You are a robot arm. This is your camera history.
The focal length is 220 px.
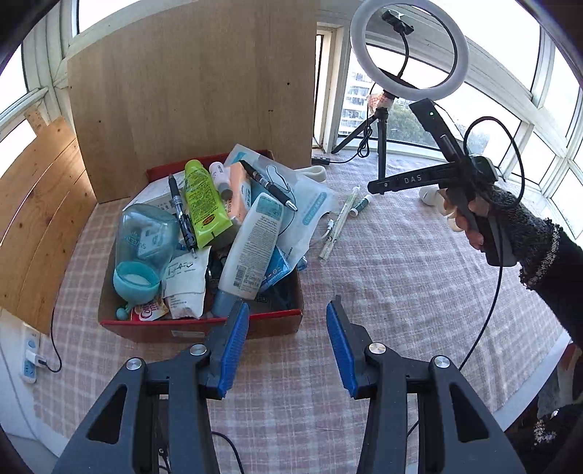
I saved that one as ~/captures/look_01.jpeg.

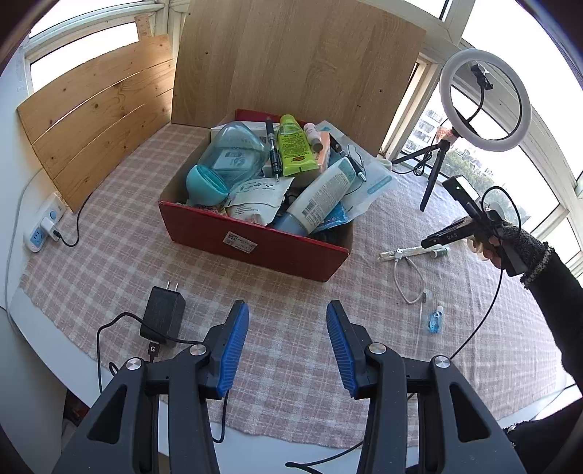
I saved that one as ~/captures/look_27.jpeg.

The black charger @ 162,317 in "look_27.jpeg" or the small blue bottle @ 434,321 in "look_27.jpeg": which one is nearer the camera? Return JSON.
{"estimate": "black charger"}
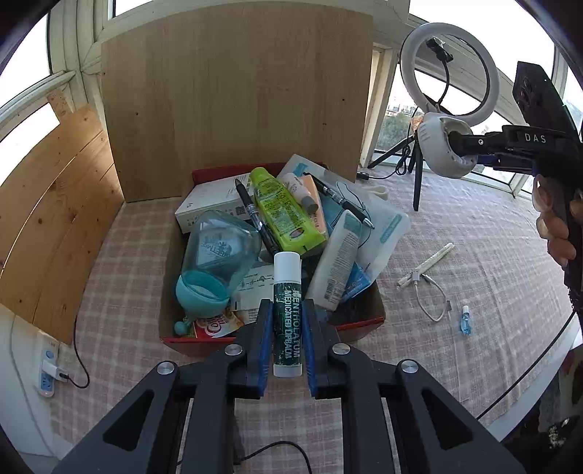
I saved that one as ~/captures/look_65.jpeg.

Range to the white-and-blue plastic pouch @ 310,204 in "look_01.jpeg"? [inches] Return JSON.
{"estimate_in": 9.5}
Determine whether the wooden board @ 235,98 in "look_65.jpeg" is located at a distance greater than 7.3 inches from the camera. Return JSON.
{"estimate": true}
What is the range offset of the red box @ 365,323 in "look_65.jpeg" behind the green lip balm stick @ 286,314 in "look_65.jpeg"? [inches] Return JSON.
{"estimate_in": 4.1}
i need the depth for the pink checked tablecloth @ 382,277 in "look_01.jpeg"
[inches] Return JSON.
{"estimate_in": 13.2}
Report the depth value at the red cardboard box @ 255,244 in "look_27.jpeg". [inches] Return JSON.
{"estimate_in": 10.8}
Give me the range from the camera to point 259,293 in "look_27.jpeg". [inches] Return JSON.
{"estimate_in": 11.8}
